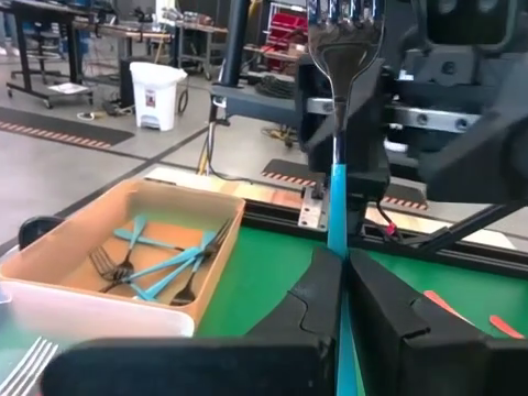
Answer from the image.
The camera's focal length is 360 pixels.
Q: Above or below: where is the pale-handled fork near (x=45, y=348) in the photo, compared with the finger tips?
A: below
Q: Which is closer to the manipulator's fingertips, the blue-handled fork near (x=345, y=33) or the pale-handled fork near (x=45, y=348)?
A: the blue-handled fork
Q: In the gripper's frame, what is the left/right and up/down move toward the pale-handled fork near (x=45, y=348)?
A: 25.4 cm left, 18.1 cm down
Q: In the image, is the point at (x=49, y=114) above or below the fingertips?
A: above
